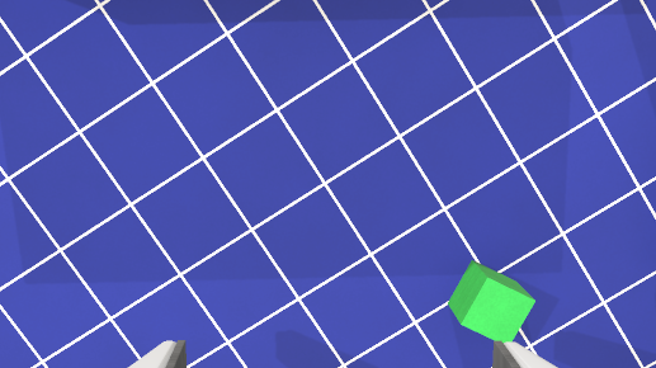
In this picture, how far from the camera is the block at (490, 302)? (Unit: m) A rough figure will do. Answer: 0.19m
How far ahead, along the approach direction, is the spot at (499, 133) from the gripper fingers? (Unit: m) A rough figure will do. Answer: 0.04m
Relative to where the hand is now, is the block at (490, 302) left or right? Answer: right
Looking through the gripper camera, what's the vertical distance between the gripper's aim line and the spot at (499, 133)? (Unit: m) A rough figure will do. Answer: up by 0.06m
